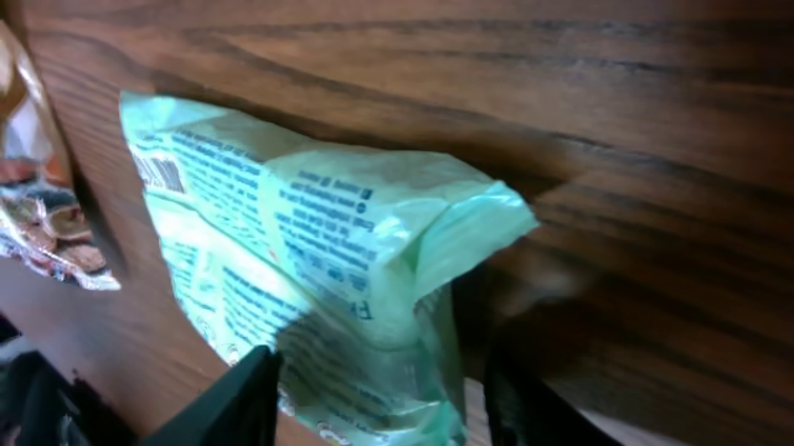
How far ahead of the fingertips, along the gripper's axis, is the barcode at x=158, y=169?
3.4 centimetres.
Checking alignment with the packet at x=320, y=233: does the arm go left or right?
Left.
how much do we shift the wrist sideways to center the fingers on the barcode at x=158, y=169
Left 6.5 centimetres.
